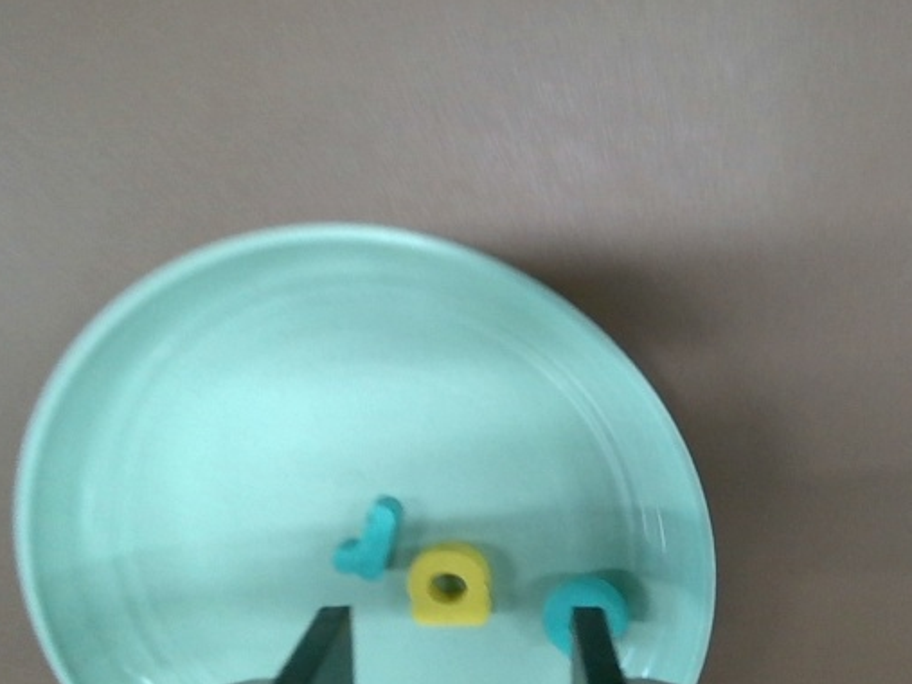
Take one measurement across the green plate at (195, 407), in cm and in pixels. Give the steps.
Actual size: about 19.2 cm
Opposite edges: (15, 513), (707, 513)
Size in the image = 707 - 15 = 692 px
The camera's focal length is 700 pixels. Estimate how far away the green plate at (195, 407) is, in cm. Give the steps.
Distance = focal length * actual size / size in the image = 700 * 19.2 / 692 = 19.4 cm
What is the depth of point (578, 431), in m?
0.194
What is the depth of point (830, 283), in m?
0.192
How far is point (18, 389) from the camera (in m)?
0.218
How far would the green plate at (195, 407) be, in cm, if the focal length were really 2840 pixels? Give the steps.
Distance = focal length * actual size / size in the image = 2840 * 19.2 / 692 = 78.8 cm
